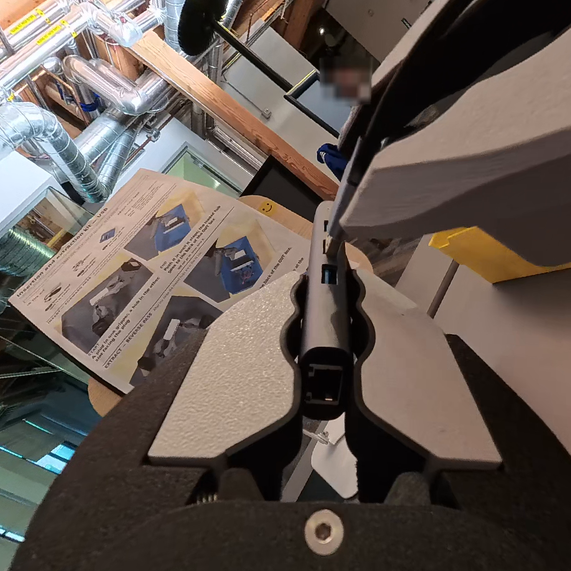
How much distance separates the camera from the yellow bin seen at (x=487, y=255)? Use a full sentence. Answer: Along the camera's viewing axis, the yellow bin seen at (x=487, y=255) is 36.7 cm out.
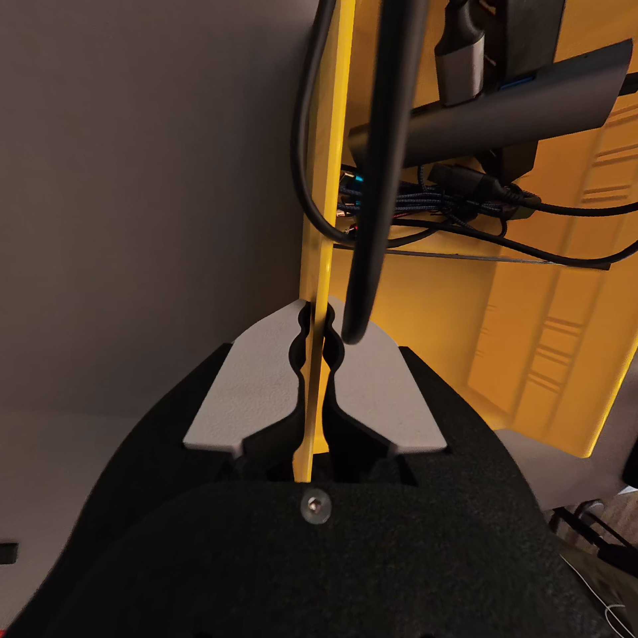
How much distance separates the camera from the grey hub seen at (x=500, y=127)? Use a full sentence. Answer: Along the camera's viewing axis, the grey hub seen at (x=500, y=127) is 12.2 cm out.
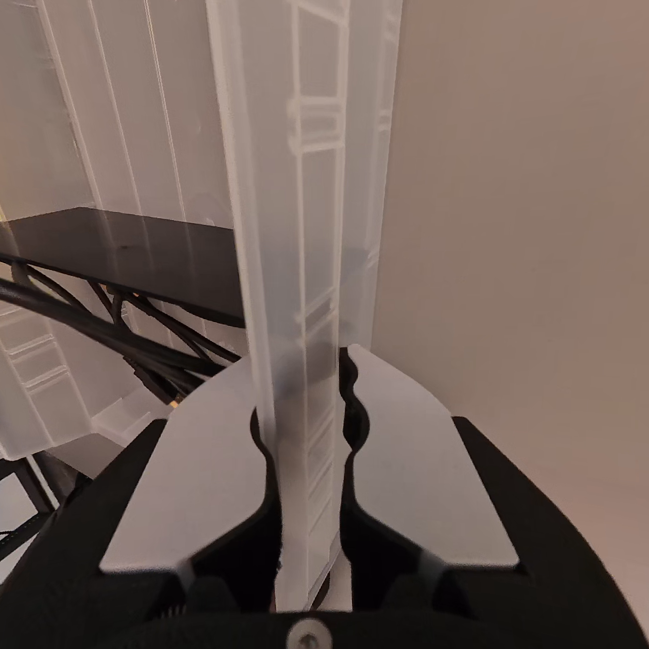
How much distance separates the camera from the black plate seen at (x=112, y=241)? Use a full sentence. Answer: Along the camera's viewing axis, the black plate seen at (x=112, y=241) is 17.4 cm out.
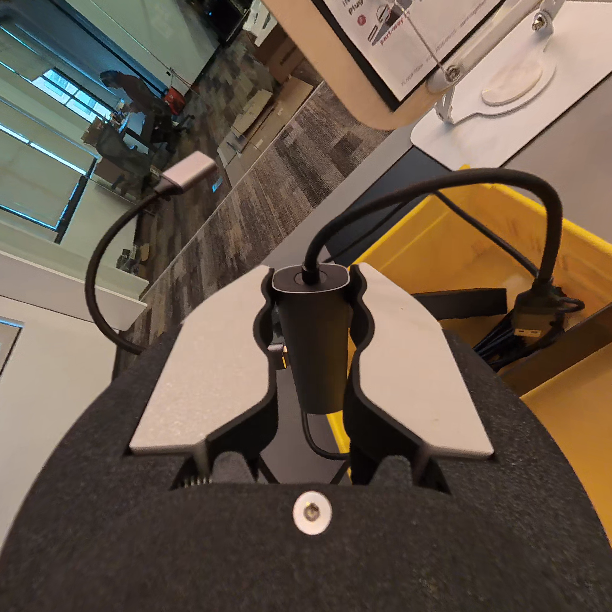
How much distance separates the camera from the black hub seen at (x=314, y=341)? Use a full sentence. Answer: Along the camera's viewing axis, the black hub seen at (x=314, y=341) is 12.6 cm out.
